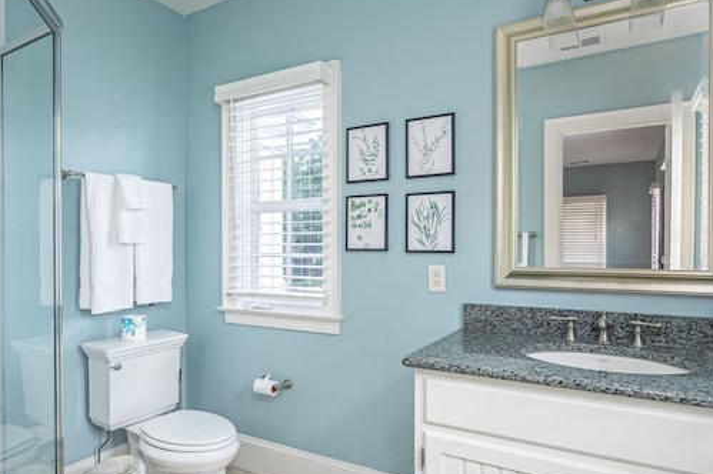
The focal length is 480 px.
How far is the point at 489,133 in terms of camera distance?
6.54 ft

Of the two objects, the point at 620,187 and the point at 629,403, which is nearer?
the point at 629,403

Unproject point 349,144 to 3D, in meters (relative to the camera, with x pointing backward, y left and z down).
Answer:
(-2.30, 0.04, -0.43)

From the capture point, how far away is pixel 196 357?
2.75 metres

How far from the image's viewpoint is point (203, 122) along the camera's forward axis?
2795mm

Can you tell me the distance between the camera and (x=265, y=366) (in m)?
2.51

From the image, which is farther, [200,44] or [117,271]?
[200,44]

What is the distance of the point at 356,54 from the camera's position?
7.58 feet

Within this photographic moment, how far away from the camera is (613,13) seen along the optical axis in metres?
1.81

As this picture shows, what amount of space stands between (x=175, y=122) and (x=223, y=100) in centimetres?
36

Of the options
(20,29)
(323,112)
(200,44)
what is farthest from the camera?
(200,44)

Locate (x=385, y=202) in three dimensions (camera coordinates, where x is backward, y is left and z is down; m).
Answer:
(-2.20, -0.13, -0.16)

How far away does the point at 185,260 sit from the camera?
2810 mm

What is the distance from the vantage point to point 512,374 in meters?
1.33

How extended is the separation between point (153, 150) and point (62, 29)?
2.43ft

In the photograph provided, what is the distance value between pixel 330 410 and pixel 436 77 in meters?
1.60

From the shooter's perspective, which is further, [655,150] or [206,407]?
[206,407]

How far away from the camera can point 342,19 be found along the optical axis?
2.36 metres

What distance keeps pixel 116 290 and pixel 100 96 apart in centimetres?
97

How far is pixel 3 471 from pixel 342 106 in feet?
6.35

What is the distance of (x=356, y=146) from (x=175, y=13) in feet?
4.85

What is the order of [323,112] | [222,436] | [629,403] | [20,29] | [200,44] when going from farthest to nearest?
[200,44] → [323,112] → [222,436] → [20,29] → [629,403]

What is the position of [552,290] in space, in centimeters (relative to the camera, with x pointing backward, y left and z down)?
(-187, -74, 21)
